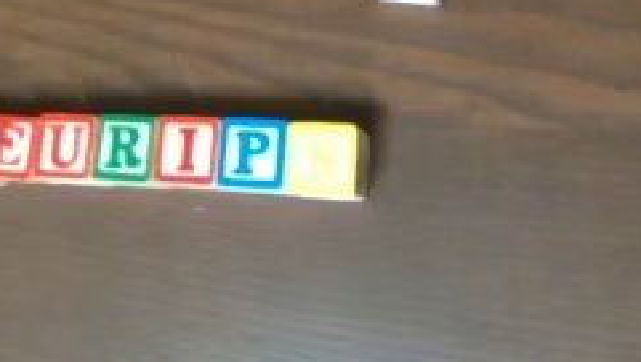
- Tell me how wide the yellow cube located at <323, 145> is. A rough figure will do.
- about 0.03 m
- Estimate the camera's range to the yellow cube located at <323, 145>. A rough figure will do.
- about 0.36 m
